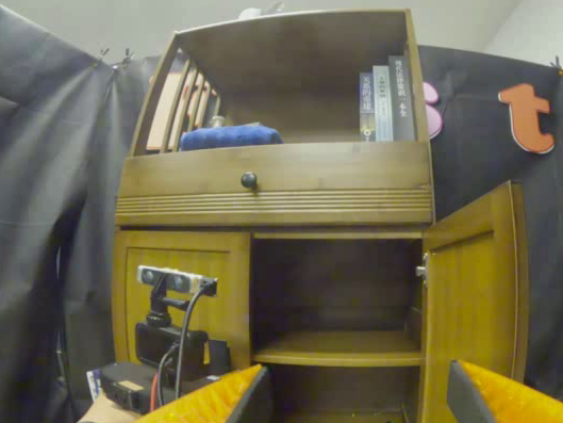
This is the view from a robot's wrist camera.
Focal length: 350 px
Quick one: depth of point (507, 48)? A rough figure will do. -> 180 centimetres
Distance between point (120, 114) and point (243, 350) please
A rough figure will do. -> 99 centimetres
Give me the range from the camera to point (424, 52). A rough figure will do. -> 101 centimetres
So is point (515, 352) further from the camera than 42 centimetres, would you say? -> no
